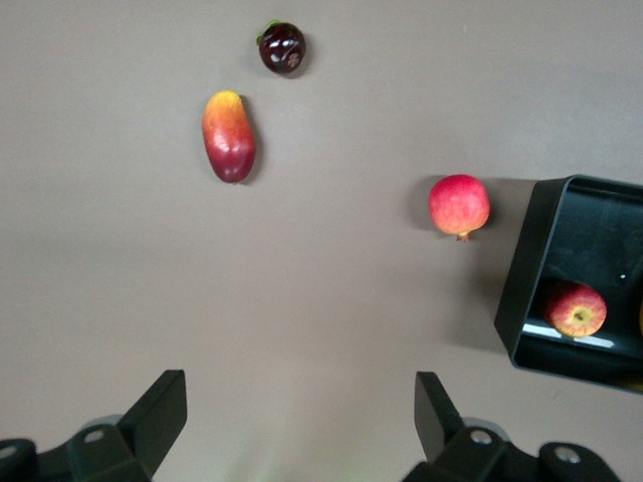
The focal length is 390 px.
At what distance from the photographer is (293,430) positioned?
2.129 ft

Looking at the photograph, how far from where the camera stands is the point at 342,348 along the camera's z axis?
1.999 ft

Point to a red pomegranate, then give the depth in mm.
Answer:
(459,205), 479 mm

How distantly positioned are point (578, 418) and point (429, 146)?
0.473 meters

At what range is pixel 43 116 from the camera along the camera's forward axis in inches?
23.04

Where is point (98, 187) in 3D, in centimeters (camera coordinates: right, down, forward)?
(-35.0, -9.0, 59.9)

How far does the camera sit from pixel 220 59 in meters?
0.542

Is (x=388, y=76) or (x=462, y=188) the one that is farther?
(x=388, y=76)

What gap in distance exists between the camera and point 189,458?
68.3cm

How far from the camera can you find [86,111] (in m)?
0.576

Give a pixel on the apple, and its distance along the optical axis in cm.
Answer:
[575,308], 49.2 cm

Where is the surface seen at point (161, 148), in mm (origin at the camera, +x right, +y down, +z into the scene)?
(-243, -145, 576)

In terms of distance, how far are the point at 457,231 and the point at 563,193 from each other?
123 millimetres

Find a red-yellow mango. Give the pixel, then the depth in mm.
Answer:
(229,135), 507 mm

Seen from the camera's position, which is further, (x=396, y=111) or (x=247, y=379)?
(x=247, y=379)

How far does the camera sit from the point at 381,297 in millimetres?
585

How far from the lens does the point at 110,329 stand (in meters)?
0.649

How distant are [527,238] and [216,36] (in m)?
0.504

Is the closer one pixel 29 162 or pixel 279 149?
pixel 279 149

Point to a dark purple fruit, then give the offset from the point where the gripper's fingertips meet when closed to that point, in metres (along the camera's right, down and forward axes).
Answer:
[282,47], offset (-0.042, -0.308, 0.318)

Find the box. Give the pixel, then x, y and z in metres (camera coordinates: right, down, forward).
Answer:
[529, 263], at (0.257, 0.023, 0.485)

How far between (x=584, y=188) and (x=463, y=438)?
53.4cm
